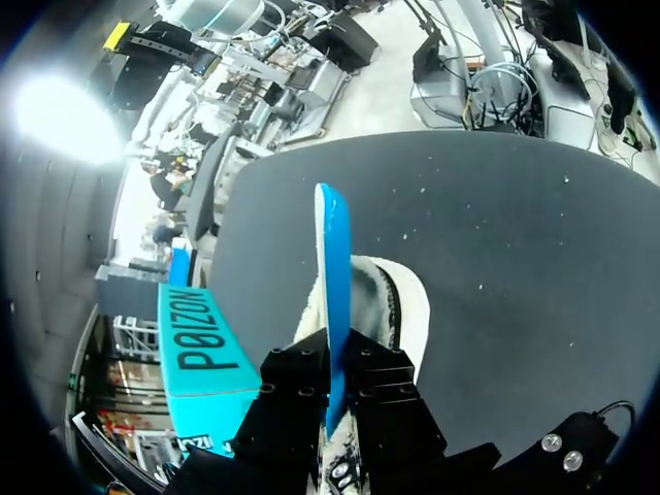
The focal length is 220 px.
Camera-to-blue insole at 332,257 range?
Depth: 9.4 centimeters.
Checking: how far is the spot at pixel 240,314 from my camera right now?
That's 36.7 centimeters.
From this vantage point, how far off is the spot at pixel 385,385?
About 7.1 centimeters.
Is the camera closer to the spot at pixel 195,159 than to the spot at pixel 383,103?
No.
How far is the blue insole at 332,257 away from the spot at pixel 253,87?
About 382.8 centimeters.
